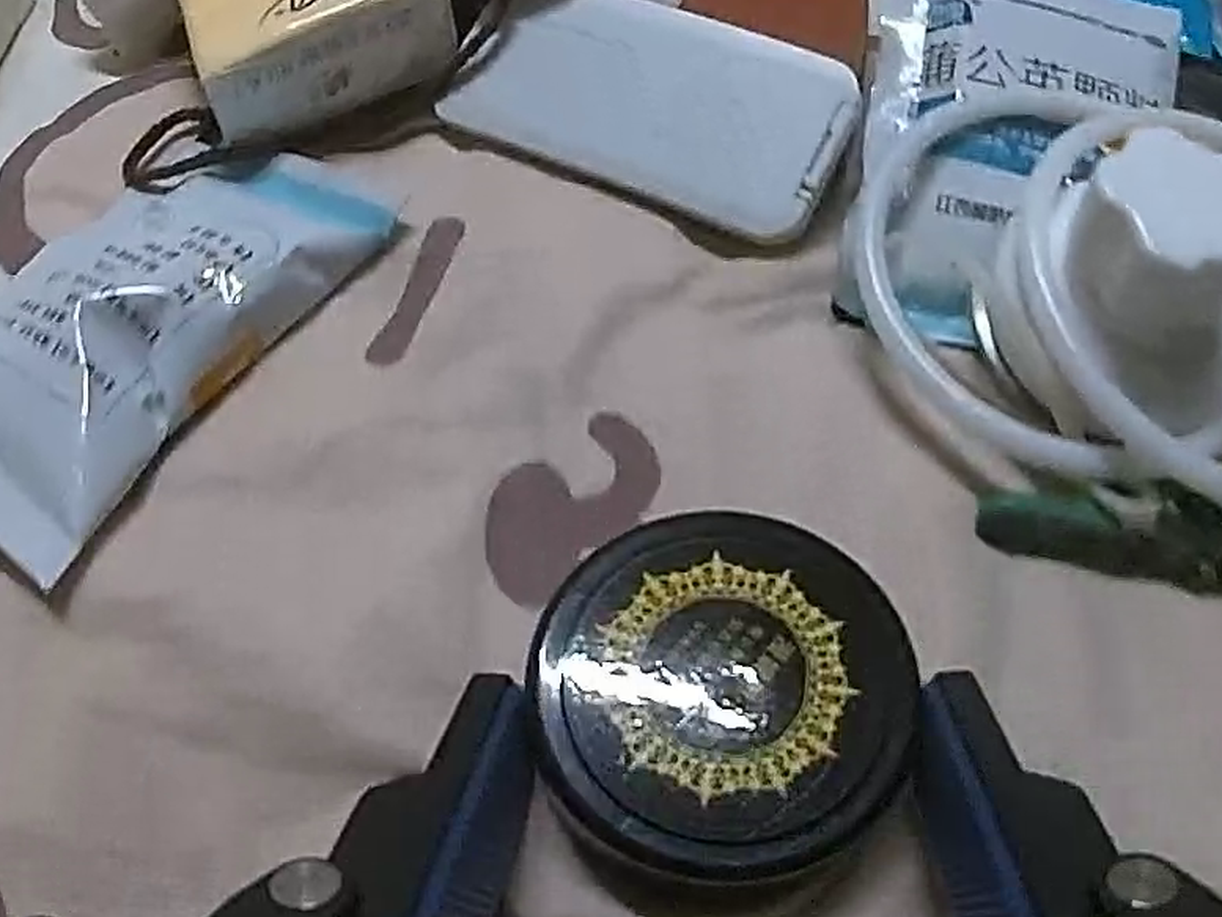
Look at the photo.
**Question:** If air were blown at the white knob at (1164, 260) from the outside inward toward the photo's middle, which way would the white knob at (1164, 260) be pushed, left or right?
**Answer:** left

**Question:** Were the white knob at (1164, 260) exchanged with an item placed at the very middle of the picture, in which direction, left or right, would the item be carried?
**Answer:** right

